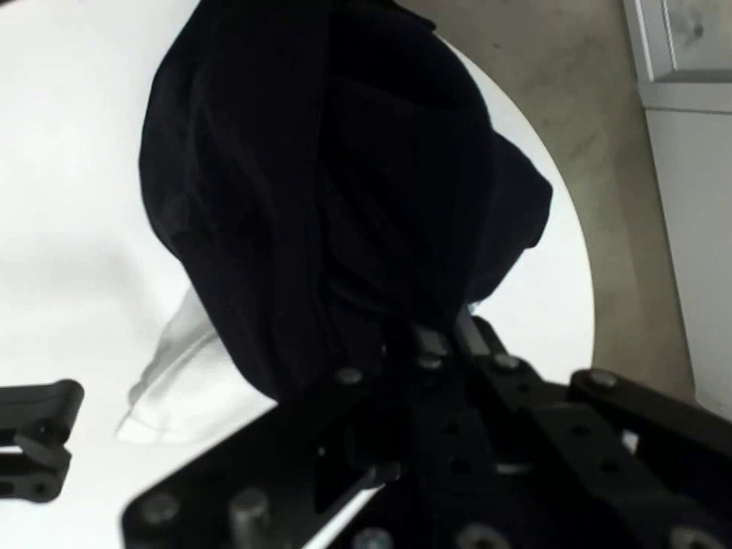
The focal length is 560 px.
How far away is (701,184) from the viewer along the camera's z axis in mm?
1406

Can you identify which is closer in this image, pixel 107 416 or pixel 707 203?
pixel 107 416

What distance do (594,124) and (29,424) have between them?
4.734ft

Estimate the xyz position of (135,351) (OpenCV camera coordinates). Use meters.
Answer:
(-0.247, 0.083, 0.584)

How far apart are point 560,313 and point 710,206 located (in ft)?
3.15

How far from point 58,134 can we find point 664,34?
1.41 meters

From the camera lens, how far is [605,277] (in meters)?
1.61

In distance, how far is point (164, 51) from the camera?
499mm

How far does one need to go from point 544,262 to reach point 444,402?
582mm

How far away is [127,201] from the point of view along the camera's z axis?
536 millimetres

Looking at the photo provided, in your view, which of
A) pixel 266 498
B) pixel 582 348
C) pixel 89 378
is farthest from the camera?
pixel 582 348

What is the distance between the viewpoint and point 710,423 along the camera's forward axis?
113 mm

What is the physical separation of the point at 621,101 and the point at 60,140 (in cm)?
136.1

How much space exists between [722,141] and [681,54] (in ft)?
0.95

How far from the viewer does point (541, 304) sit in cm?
67.6

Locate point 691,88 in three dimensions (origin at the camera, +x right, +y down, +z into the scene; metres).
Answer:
(0.734, -0.421, 1.320)

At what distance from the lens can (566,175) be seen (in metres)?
1.48

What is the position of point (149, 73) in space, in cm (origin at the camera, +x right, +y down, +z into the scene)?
(-19.9, -18.4, 50.2)

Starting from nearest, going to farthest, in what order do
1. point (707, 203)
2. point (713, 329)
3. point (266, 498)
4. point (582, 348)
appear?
point (266, 498)
point (582, 348)
point (707, 203)
point (713, 329)

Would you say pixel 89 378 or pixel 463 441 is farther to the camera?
pixel 89 378

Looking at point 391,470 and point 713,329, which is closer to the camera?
point 391,470

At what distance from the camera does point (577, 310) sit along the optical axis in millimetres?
690

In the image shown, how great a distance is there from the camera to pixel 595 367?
1.70 meters
